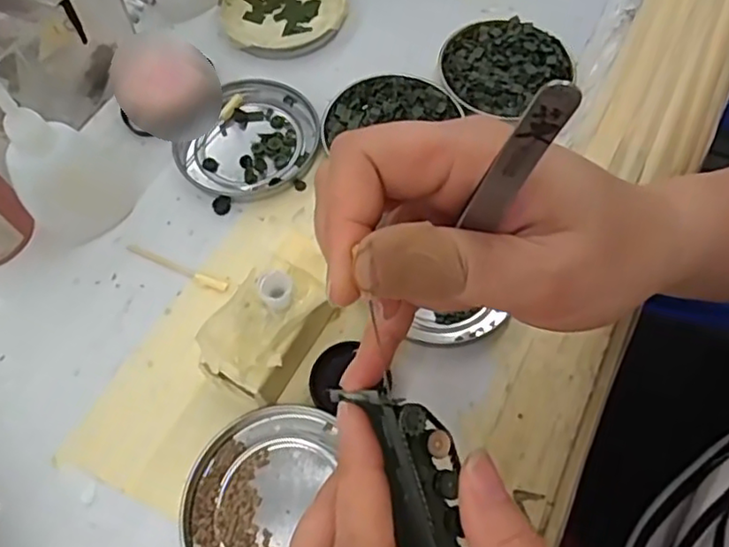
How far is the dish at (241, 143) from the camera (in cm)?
35.8
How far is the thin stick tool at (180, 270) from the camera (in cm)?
31.9
